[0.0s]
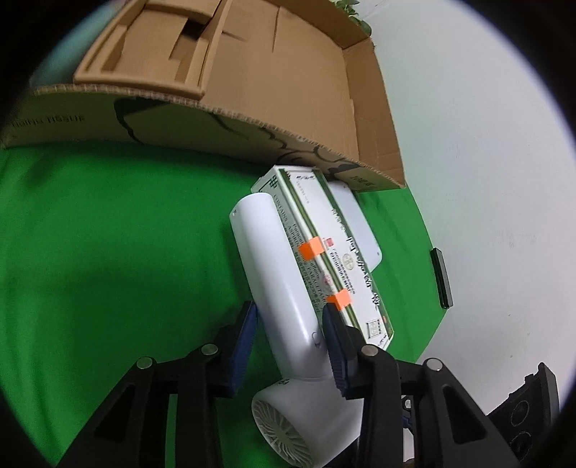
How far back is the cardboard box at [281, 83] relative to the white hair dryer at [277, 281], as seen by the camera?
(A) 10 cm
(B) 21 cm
A
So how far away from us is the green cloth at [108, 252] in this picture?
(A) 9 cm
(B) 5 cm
A
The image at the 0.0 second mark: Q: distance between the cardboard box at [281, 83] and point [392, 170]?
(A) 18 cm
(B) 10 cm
A
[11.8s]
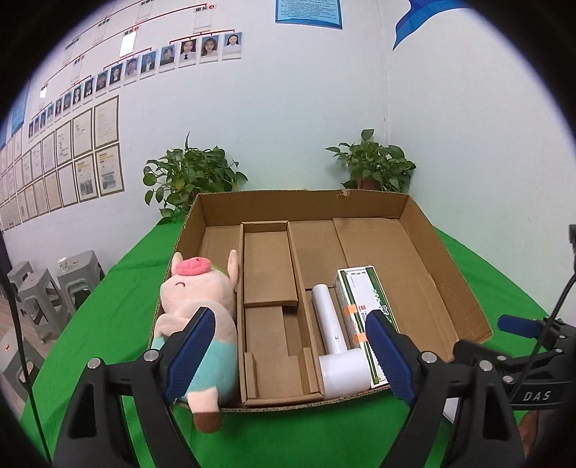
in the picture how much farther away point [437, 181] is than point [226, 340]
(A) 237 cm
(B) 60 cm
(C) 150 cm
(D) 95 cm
B
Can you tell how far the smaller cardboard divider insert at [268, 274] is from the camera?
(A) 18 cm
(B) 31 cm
B
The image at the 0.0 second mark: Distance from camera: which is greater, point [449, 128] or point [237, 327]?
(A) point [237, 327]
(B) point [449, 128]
B
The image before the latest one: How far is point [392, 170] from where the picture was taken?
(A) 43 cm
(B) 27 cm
B
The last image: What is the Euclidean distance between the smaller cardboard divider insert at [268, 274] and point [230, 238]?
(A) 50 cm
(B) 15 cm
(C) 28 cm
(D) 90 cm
B
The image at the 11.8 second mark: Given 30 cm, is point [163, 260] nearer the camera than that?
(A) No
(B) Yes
A
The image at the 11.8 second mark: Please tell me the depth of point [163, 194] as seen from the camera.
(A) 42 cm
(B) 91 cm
B
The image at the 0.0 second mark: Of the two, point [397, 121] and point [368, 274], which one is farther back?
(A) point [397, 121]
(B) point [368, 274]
A
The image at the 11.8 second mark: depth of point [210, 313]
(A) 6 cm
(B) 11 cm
B
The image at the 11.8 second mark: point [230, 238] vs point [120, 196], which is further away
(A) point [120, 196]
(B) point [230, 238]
A
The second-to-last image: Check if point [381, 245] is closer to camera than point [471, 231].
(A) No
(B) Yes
B
